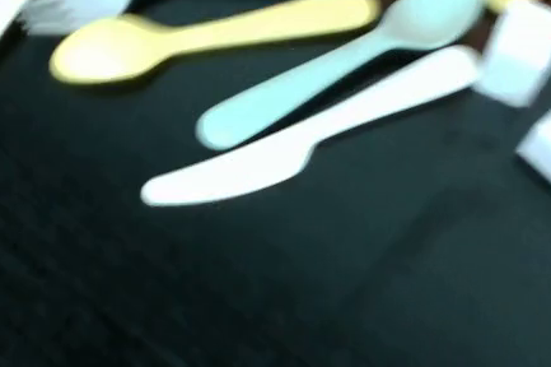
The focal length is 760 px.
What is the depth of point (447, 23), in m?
0.394
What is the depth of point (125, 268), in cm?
33.4
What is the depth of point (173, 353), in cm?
32.5
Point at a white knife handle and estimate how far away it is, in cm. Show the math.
Pixel: (449, 69)
Opposite edges: (302, 124), (479, 59)
Size in pixels = √((479 - 302)² + (124 - 59)²) = 189 px
Real size ≈ 9.8 cm
Depth = focal length · real size / size in pixels = 760 · 9.8 / 189 = 39.4 cm
